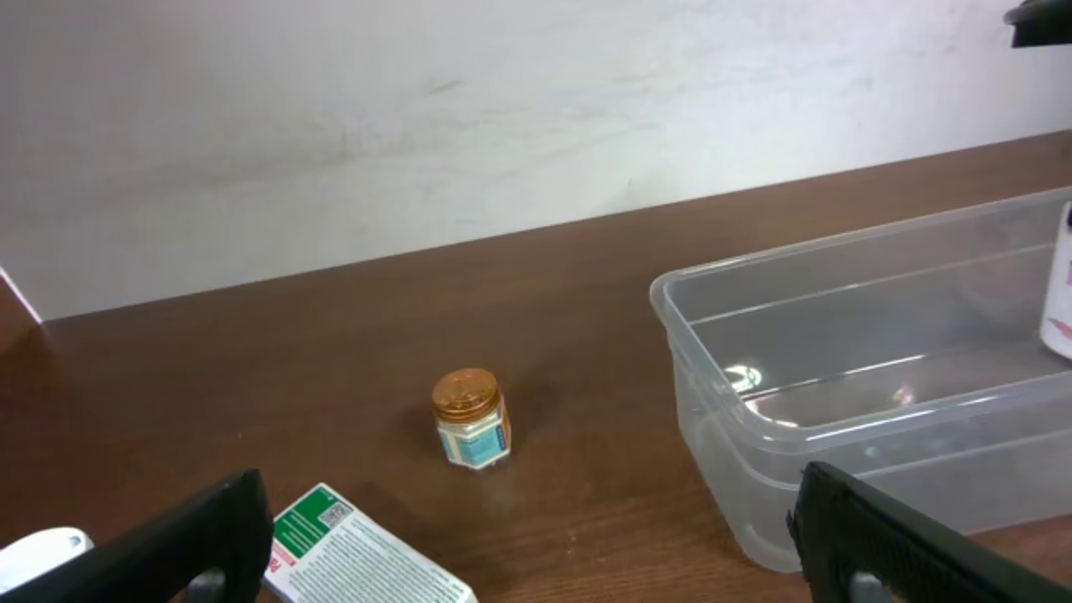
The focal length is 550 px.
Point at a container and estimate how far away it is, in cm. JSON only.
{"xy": [466, 394], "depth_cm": 31.5}
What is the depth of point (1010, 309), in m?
0.352
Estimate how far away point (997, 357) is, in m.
0.344
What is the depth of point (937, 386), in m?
0.333
